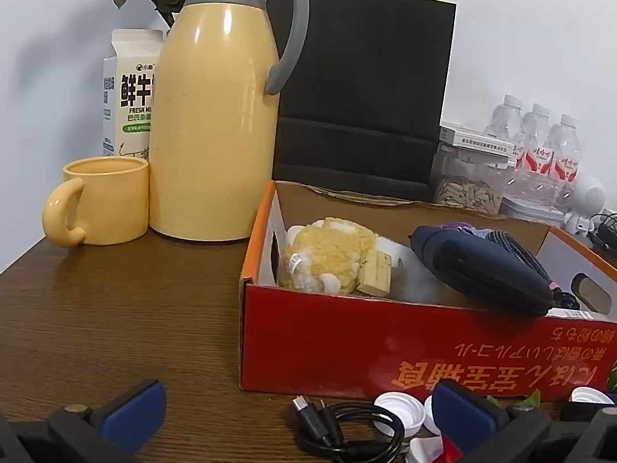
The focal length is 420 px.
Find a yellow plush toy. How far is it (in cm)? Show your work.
Position in the image: (325, 252)
Edges: (286, 247), (360, 263)
Size in pixels = sqrt((360 - 286)**2 + (263 - 247)**2) = 76 px
Real size ~ 5.3 cm
Depth = focal length * real size / size in pixels = 420 * 5.3 / 76 = 29.3 cm
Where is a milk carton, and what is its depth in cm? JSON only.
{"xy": [129, 65], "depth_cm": 41.8}
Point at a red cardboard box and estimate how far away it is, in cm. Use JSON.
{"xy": [353, 346], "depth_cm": 21.7}
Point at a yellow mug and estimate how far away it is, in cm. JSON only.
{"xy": [101, 199], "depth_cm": 37.5}
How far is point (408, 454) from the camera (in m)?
0.197
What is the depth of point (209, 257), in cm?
40.0
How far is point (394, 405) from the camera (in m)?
0.226
